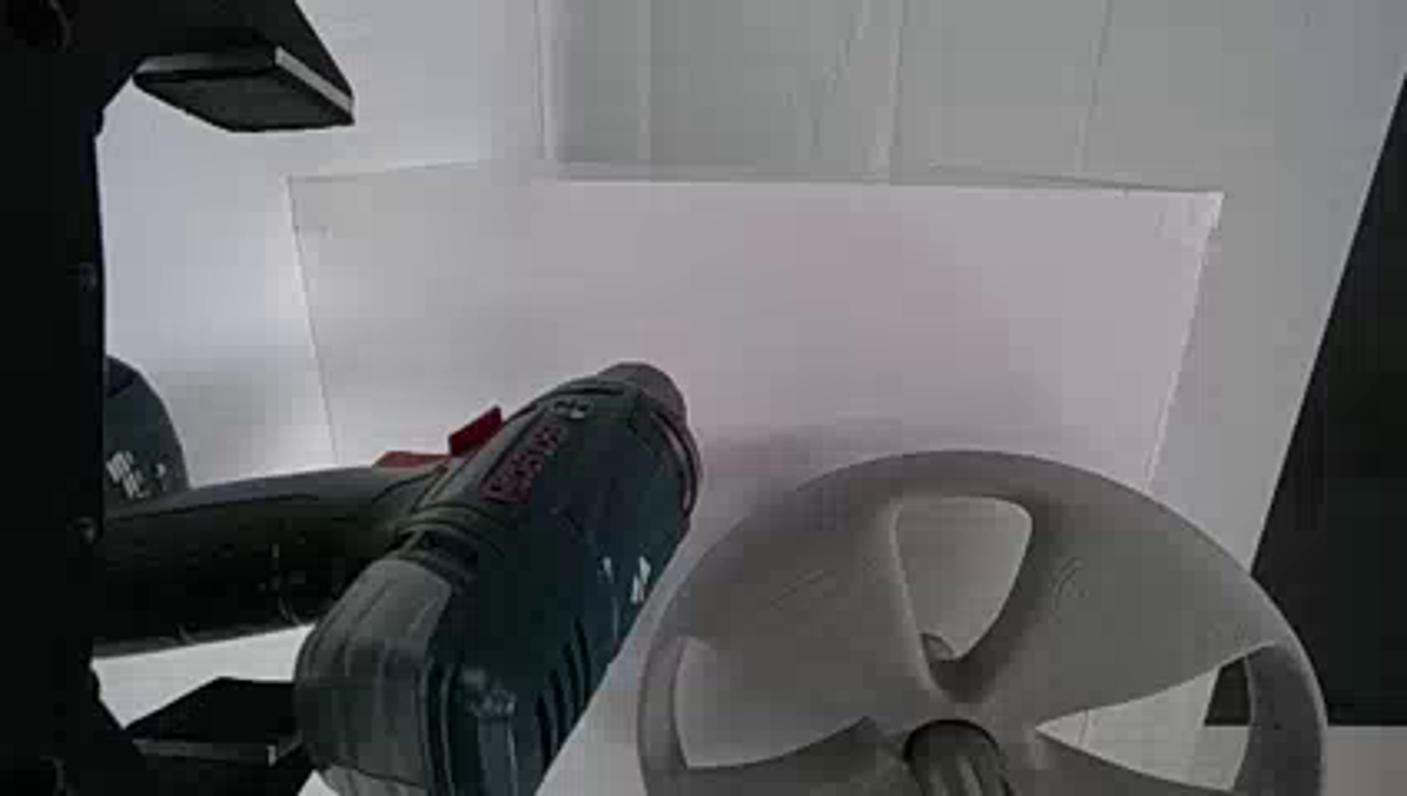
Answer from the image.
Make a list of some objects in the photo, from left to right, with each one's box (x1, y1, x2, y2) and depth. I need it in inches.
1. white paper sheet: [295, 169, 1218, 793], 12.9 in
2. gray spoked wheel: [640, 451, 1324, 796], 10.5 in

